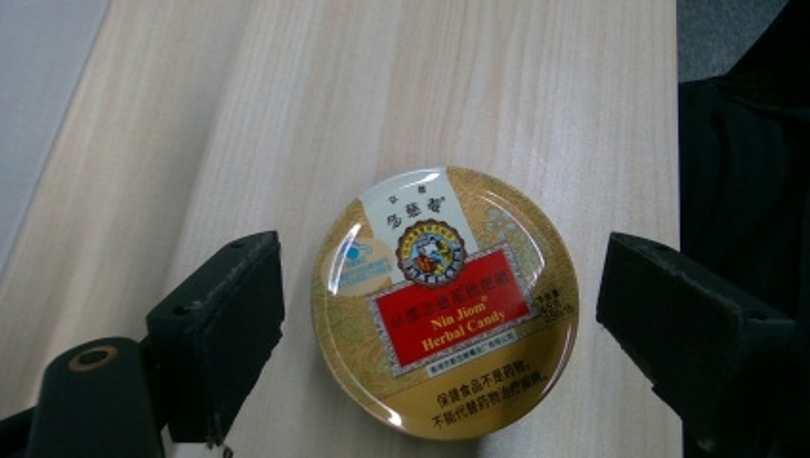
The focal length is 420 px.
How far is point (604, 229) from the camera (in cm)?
13.9
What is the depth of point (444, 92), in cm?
14.7
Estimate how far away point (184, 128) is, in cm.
13.7
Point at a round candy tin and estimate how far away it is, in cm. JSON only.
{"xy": [446, 300], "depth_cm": 10.6}
